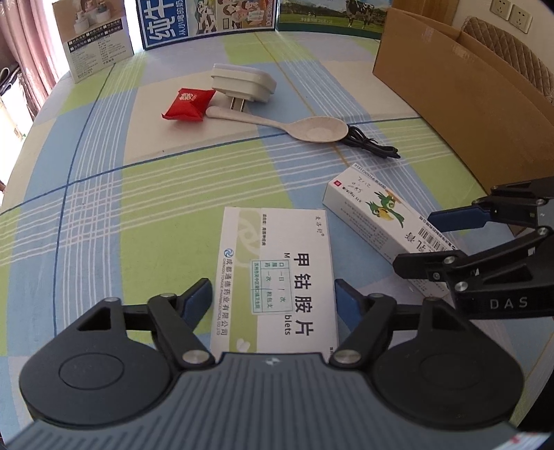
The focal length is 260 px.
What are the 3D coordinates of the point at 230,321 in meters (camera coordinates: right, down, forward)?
(-0.022, 0.053, 0.128)

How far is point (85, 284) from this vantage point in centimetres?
16.1

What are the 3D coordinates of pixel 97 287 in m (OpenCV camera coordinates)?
(-0.134, 0.052, 0.161)

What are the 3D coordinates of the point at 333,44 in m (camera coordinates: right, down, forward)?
(0.125, -0.360, 0.428)

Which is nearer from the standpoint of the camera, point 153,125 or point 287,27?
point 153,125

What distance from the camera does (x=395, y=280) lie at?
177 millimetres

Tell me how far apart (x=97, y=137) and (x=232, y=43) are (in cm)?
30.8

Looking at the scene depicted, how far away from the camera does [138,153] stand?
0.237 meters

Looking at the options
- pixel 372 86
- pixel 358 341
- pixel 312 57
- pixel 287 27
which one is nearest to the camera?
pixel 358 341

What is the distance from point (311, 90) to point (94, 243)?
1.019ft

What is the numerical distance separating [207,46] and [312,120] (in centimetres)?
29.8

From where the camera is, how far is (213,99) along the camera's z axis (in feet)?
0.945

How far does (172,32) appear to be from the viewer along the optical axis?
380mm

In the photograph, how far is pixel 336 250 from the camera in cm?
19.0

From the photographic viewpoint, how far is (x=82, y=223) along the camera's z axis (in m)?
0.190

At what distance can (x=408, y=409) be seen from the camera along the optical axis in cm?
3.8

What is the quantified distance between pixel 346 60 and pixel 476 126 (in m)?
0.263

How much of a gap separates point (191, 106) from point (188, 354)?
9.90 inches

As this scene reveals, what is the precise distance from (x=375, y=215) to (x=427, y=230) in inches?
1.76

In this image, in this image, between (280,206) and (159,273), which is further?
(280,206)

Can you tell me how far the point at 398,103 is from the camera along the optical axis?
12.56 inches

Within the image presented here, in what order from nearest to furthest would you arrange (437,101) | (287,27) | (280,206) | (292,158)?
1. (280,206)
2. (292,158)
3. (437,101)
4. (287,27)

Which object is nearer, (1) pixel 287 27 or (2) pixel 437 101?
(2) pixel 437 101
